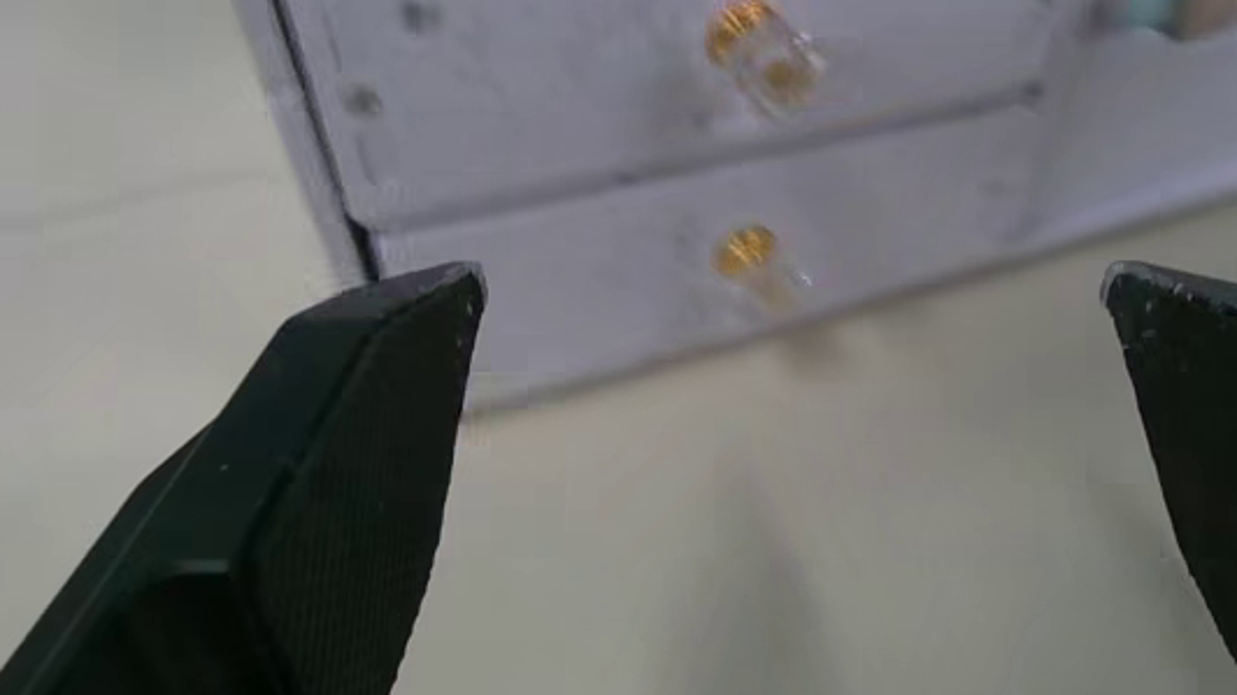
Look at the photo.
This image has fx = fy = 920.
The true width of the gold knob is 15 mm.
